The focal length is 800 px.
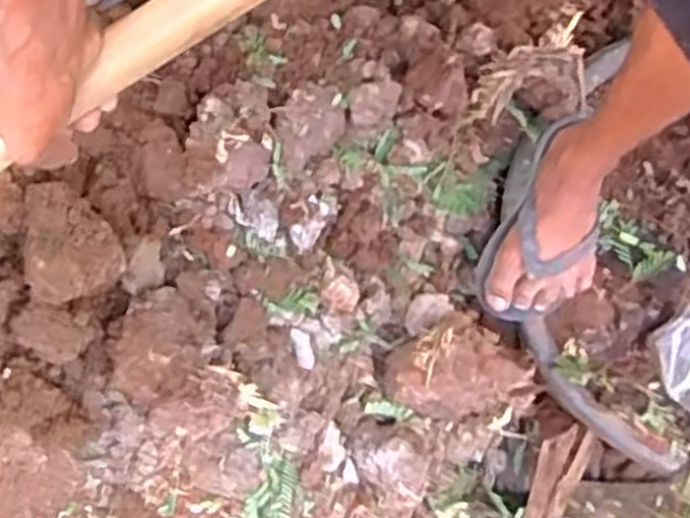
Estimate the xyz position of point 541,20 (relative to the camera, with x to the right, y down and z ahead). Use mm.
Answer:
(216, -268, 946)

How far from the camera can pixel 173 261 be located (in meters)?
0.81

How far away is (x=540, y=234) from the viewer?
86.8 cm

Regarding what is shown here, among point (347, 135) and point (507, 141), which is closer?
point (347, 135)

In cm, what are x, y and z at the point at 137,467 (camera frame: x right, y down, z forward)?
(-21.2, 21.4, 80.3)

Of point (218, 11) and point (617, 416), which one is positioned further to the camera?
point (617, 416)

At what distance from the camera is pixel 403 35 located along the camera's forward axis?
0.88 meters

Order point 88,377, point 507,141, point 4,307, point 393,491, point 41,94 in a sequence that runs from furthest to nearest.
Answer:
point 507,141
point 393,491
point 88,377
point 4,307
point 41,94

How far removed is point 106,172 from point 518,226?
1.451 ft

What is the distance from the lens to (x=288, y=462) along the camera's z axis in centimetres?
83.0

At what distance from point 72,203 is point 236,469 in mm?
336

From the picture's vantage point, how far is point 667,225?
3.104 ft

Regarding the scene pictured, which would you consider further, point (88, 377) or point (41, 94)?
point (88, 377)

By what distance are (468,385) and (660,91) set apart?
0.33m

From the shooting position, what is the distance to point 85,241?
0.63 meters

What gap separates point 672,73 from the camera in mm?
679

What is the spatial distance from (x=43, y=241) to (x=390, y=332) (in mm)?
433

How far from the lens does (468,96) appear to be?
0.91 meters

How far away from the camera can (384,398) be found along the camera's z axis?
0.89m

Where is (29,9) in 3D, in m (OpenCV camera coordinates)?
(-0.156, -0.124, 0.380)

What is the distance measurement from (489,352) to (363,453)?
16.4 centimetres

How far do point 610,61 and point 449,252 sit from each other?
278 millimetres

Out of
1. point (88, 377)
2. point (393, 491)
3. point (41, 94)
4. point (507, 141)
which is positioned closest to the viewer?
point (41, 94)
